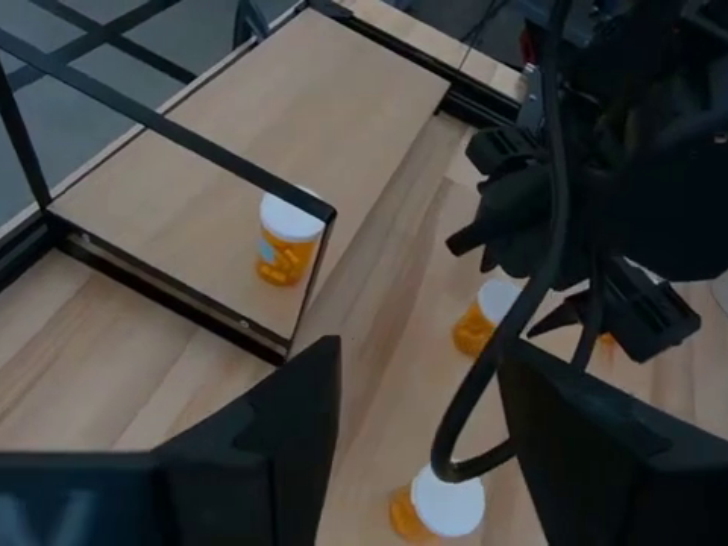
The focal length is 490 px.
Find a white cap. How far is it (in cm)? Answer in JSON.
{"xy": [449, 502], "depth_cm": 29.2}
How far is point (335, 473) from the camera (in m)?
0.346
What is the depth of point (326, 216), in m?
0.239
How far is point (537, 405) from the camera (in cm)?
8.7
